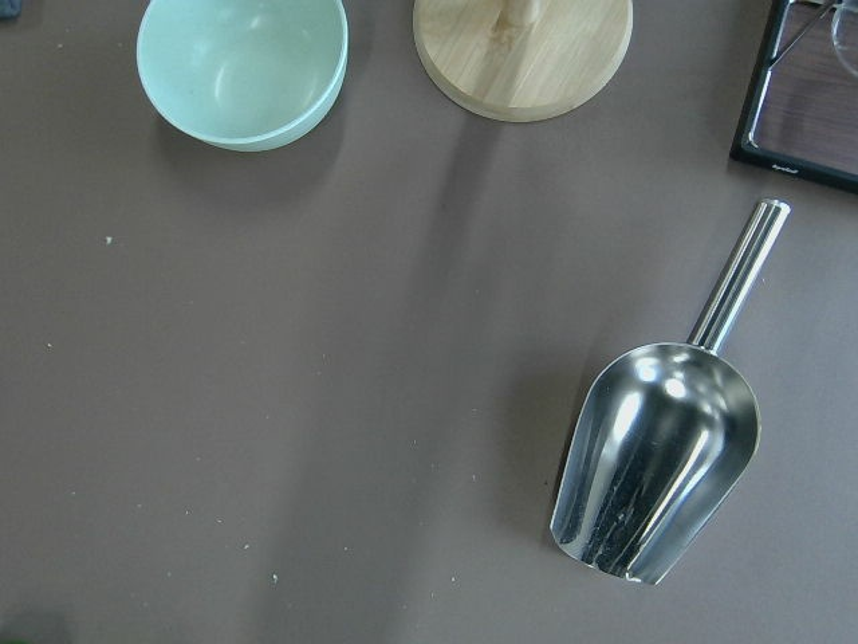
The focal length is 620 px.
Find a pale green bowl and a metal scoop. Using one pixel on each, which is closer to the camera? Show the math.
Pale green bowl: pixel (246, 74), depth: about 42.9 cm
Metal scoop: pixel (665, 435), depth: about 36.4 cm
Compare the depths: 36.4 < 42.9
Closer to the camera: metal scoop
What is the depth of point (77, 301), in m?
0.428
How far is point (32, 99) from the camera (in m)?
0.452
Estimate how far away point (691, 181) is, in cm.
40.9
